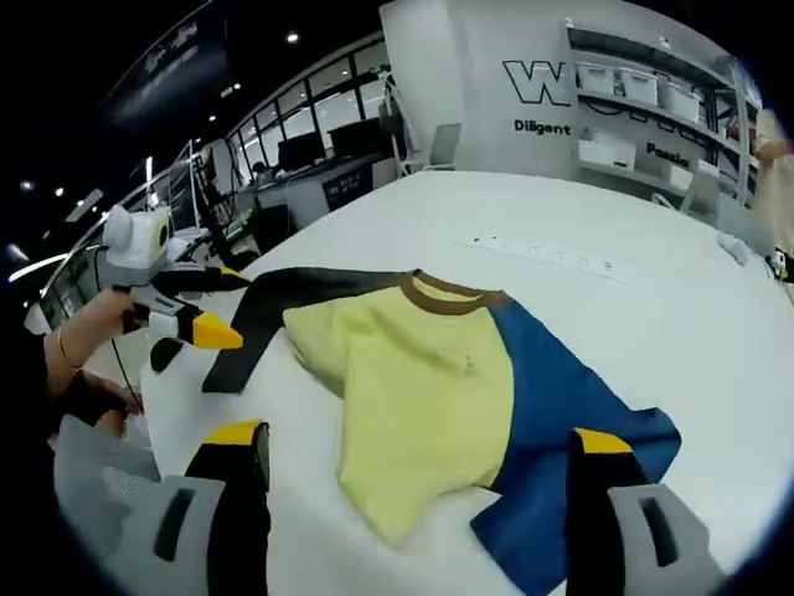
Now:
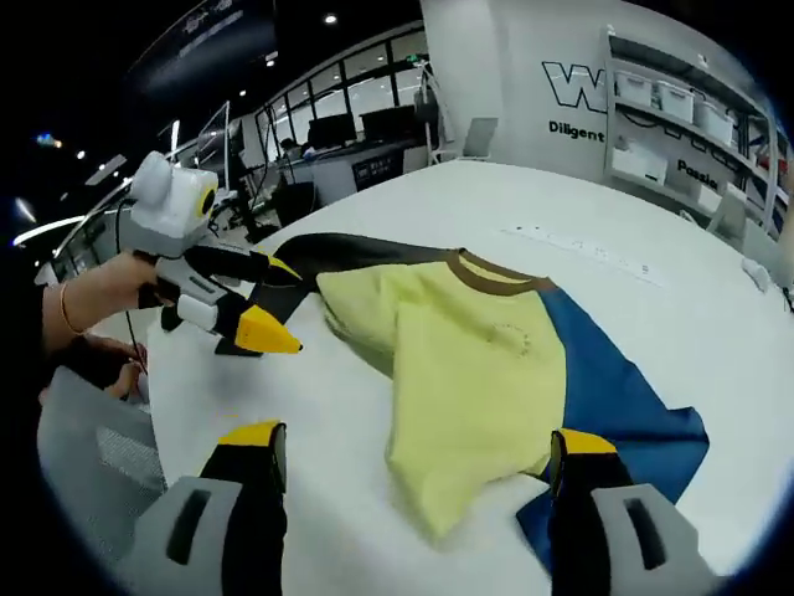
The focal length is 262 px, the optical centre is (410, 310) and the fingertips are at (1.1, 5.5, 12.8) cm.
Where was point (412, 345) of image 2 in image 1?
[361, 376]
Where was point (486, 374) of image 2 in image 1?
[428, 398]
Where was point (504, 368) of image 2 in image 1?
[447, 390]
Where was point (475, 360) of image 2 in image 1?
[417, 386]
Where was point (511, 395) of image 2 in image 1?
[452, 416]
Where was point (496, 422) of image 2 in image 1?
[437, 443]
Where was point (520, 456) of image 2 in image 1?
[466, 470]
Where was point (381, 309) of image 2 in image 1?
[333, 344]
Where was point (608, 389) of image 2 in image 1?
[561, 398]
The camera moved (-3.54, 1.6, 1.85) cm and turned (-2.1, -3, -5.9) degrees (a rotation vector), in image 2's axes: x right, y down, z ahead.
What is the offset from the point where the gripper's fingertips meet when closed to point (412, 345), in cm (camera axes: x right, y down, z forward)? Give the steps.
In image 1: (361, 376)
Lens distortion: small
Corrected for the turn = (361, 376) rotated by (2.1, 3, 5.9) degrees = (369, 361)
Disparity in x = 369 - 412 = -43 px
Pixels from centre = 369 - 410 = -41 px
Depth = (focal length * move right - pixels from centre * move ahead) / disparity = (262 * (-3.54) - (-41) * 1.85) / (-43) = (-927.48 - (-75.85)) / (-43) = -851.63 / (-43) = 19.8 cm
Right of the camera = (x - centre x) * depth / focal length = (412 - 410) * 19.8 / 262 = 0.2 cm
Down from the camera = (y - centre y) * depth / focal length = (345 - 310) * 19.8 / 262 = 2.6 cm
From the fingertips = (right, down, depth) - fingertips = (0.2, 2.6, 19.8) - (1.1, 5.5, 12.8) = (-0.9, -2.9, 7.0) cm
Between the fingers? no
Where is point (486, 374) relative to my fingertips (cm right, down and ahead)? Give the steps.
In image 1: (428, 398)
Lens distortion: too large to triangulate
Estimated depth: about 17.2 cm
Right of the camera: about 5.3 cm
Down from the camera: about 4.4 cm
From the fingertips = (right, down, depth) - fingertips = (5.3, 4.4, 17.2) - (1.1, 5.5, 12.8) = (4.2, -1.1, 4.4) cm
Between the fingers? no
